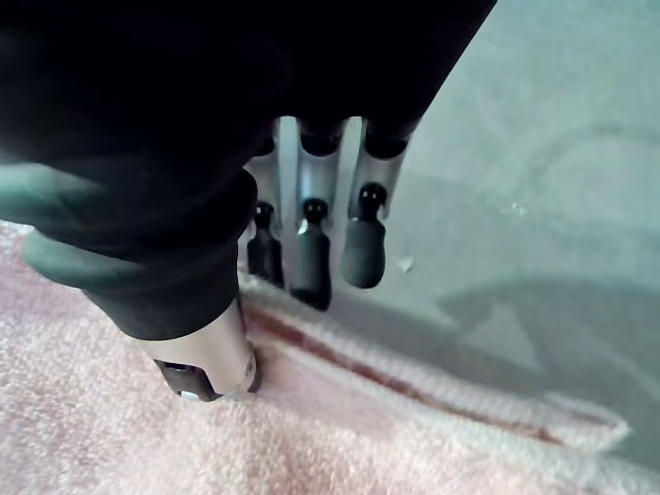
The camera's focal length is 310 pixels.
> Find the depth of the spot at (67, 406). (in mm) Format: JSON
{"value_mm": 115}
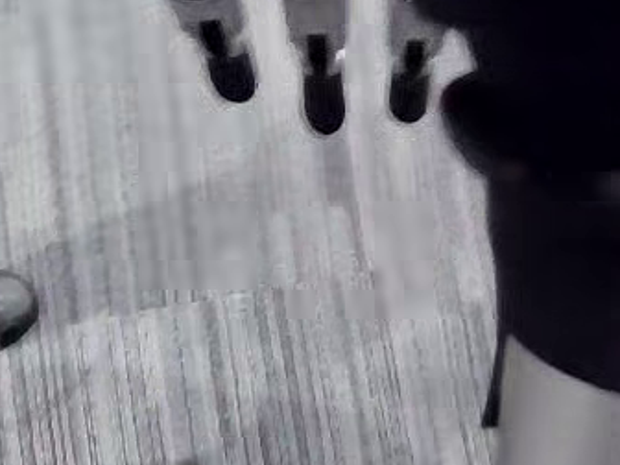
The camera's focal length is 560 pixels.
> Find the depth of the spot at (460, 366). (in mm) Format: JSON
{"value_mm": 638}
